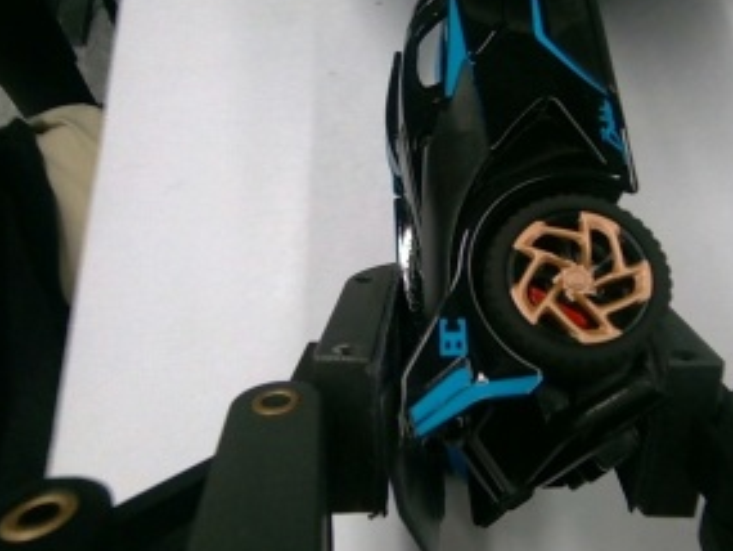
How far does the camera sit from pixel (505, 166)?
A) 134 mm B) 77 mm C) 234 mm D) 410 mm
B
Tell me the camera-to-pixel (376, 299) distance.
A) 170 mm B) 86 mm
B
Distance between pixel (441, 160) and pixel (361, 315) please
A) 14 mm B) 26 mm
B
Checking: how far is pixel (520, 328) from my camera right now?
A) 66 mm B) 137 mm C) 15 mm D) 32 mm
A
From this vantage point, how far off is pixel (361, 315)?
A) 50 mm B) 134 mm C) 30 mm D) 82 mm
D
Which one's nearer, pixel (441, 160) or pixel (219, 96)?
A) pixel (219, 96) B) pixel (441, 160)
B
